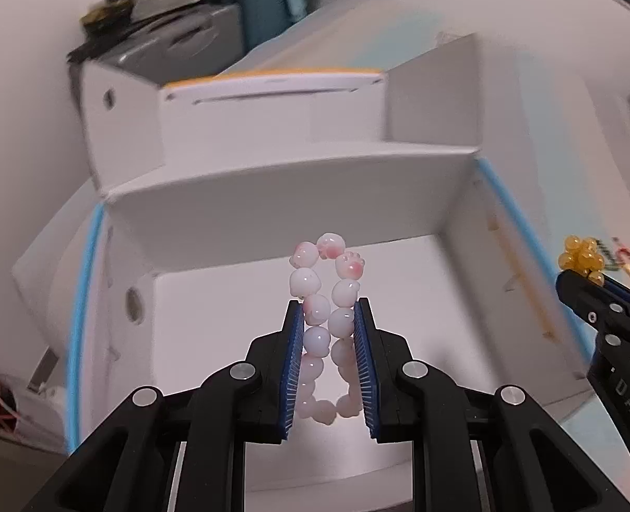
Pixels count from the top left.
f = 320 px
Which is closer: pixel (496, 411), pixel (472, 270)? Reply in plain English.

Between pixel (496, 411) and pixel (472, 270), the one more in the foreground is pixel (496, 411).

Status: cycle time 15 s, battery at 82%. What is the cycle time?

The cycle time is 15 s.

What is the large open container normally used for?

It is normally used for storing or carrying things.

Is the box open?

Yes, the box is open.

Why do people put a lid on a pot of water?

A lid traps heat so the water boils faster.

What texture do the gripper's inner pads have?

The inner pads have fine parallel ridges.

